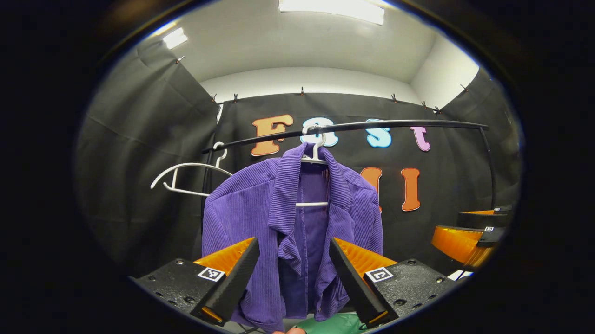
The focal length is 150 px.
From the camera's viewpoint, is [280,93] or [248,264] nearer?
[248,264]

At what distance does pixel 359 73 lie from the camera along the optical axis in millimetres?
1550

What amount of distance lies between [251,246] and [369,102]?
4.170 feet

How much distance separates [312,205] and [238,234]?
0.150m

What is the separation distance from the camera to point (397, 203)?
0.713 m

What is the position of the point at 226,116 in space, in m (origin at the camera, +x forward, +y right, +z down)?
(1.040, -0.574, -0.485)

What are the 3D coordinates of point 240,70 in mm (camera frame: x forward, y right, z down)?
(1668, -869, -1721)

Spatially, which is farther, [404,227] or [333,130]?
[404,227]

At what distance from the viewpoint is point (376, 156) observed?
0.781 meters

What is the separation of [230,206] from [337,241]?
157 millimetres

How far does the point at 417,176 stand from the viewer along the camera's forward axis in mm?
705

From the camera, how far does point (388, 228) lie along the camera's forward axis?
0.695 m

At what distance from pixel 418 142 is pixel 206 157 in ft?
4.806

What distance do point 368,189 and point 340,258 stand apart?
243 mm

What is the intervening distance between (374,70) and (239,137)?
219.2 centimetres

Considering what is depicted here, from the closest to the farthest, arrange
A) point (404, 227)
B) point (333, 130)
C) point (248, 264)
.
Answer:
point (248, 264), point (333, 130), point (404, 227)

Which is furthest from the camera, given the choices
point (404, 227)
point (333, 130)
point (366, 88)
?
point (366, 88)

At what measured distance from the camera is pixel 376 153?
0.785m

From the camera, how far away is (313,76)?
5.232ft

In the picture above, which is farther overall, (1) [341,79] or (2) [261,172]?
(1) [341,79]

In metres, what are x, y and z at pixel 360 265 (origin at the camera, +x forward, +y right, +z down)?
(0.083, 0.049, 0.084)

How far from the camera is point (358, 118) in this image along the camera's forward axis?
91.5 cm

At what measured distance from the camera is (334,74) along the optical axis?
1583 millimetres
